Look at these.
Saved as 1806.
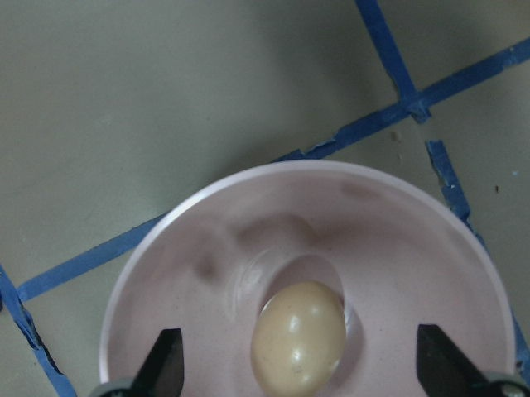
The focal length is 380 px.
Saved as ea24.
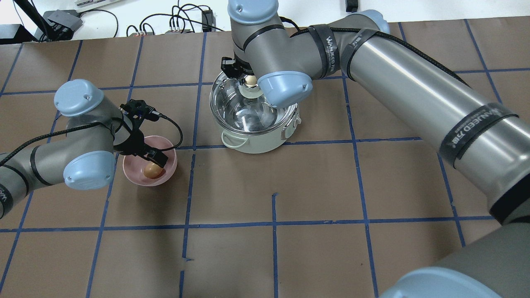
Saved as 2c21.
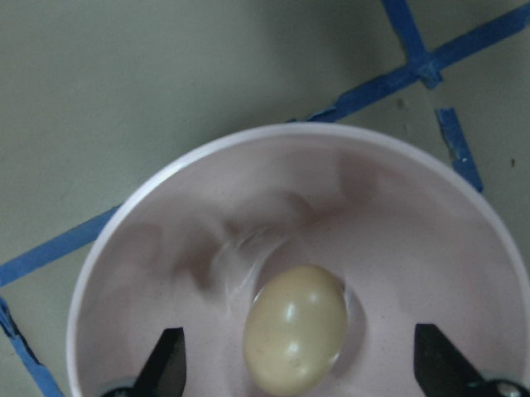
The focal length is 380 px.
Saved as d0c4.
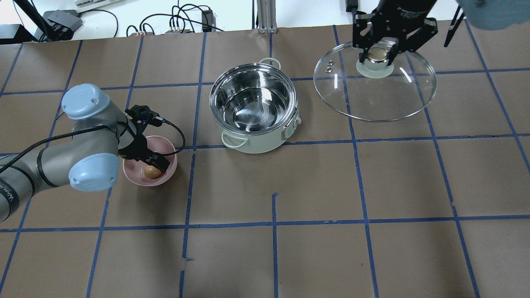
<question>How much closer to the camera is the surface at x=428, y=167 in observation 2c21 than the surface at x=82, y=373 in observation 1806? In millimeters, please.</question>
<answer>96 mm.</answer>
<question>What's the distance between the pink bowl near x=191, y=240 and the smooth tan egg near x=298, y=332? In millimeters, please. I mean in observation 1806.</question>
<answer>62 mm.</answer>
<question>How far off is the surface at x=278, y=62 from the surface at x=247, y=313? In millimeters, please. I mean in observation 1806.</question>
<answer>128 mm.</answer>
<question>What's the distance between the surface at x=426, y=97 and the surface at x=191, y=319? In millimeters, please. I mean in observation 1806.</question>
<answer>161 mm.</answer>
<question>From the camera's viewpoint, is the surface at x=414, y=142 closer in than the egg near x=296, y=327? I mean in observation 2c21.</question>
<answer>No.</answer>
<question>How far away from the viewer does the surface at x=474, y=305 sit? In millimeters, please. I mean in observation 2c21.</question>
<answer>139 mm.</answer>
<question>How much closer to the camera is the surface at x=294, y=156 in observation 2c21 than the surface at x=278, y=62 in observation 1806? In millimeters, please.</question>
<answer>51 mm.</answer>
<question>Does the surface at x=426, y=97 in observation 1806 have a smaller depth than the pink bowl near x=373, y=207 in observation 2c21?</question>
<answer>No.</answer>
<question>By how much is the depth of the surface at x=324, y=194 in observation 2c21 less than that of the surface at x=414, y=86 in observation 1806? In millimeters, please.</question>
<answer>28 mm.</answer>
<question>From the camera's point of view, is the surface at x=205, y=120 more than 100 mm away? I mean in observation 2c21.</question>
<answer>Yes.</answer>
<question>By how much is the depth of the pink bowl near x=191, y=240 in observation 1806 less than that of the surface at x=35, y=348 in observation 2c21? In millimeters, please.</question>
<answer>31 mm.</answer>
